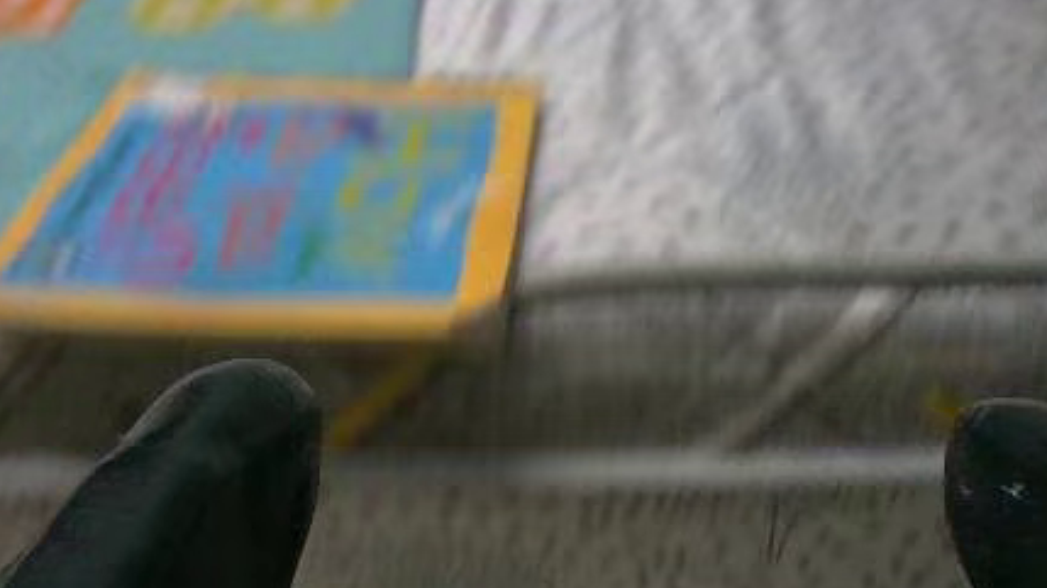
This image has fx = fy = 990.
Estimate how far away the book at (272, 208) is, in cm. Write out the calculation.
Actual size ≈ 19.0 cm
Endpoints: (28, 202), (521, 215)
Size in the image = sqrt((521 - 28)^2 + (215 - 202)^2) = 493 px
Depth = focal length * actual size / size in the image = 990 * 19.0 / 493 = 38.2 cm
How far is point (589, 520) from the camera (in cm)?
38.6
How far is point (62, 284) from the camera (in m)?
0.34
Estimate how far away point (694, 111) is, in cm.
42.9
